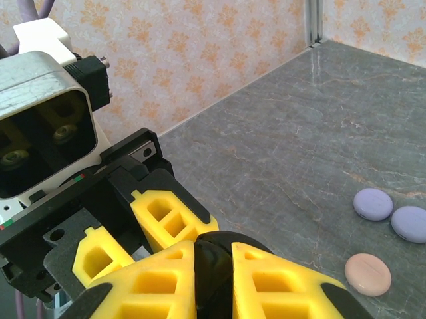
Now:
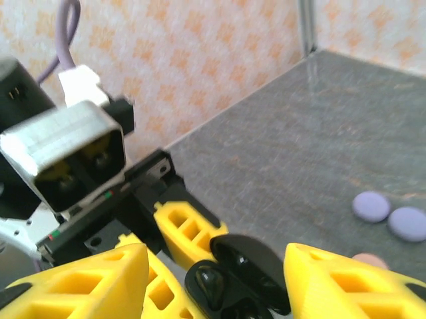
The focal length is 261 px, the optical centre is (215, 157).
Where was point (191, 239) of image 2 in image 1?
[174, 235]
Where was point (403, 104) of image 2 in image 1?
[410, 98]
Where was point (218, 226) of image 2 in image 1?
[207, 222]
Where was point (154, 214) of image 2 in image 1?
[131, 204]
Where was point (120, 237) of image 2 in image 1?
[86, 231]
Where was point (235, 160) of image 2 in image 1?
[231, 150]
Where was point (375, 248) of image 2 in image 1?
[375, 247]
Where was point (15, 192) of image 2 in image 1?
out of view
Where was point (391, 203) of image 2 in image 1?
[395, 201]
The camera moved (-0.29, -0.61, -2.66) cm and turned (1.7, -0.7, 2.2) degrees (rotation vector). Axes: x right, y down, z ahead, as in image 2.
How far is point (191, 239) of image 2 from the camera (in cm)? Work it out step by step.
Match in image 1: (174, 235)
Lens distortion: small
Corrected for the turn = (174, 235) rotated by (-1.7, 0.7, -2.2) degrees = (180, 245)
Shift in x = 180 − 191 = -11 px
Pixels from centre = 180 − 215 = -35 px
Depth = (focal length × move right − pixels from centre × move ahead) ÷ shift = (261 × (-0.29) − (-35) × (-2.66)) ÷ (-11) = (-75.69 − 93.1) ÷ (-11) = -168.79 ÷ (-11) = 15.3 cm
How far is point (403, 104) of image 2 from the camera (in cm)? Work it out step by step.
Match in image 1: (410, 98)
Lens distortion: small
Corrected for the turn = (410, 98) rotated by (-1.7, 0.7, -2.2) degrees = (411, 98)
Shift in x = 411 − 403 = 8 px, too small to triangulate
Depth by eye ≈ 52.7 cm
